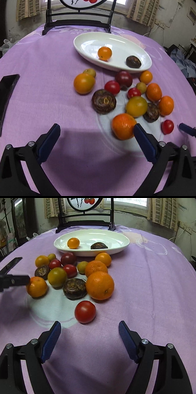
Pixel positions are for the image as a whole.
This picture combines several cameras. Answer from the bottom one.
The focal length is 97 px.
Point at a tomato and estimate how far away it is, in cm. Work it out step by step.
Position in the image: (85, 311)
Edges: (84, 300), (86, 323)
Apparent size = √((86 − 84)² + (323 − 300)²) = 23 px
Physical size ≈ 3.1 cm
Distance from the camera = focal length × physical size ÷ apparent size = 97 × 3.1 ÷ 23 = 13.1 cm
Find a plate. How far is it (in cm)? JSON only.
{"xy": [121, 249], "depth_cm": 22.4}
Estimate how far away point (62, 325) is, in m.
0.135
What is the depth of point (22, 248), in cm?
37.9
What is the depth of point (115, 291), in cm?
17.0
